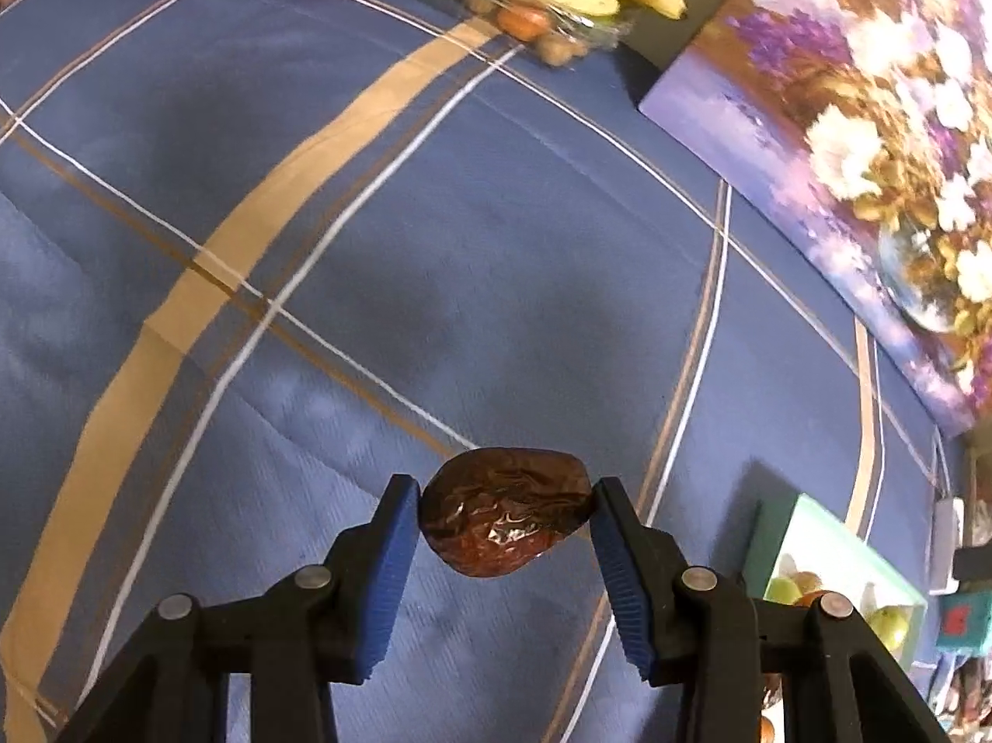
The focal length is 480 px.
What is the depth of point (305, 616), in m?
0.06
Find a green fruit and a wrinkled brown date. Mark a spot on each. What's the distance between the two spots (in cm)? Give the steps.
Green fruit: pixel (783, 590), depth ≈ 20.1 cm
Wrinkled brown date: pixel (493, 510), depth ≈ 10.5 cm
Difference across the image ≈ 17.8 cm
Depth difference = 20.1 - 10.5 = 9.6 cm
Total distance = √(difference across the image² + depth difference²) = √(17.8² + 9.6²) = 20.2 cm
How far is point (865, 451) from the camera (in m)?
0.31
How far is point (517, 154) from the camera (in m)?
0.26
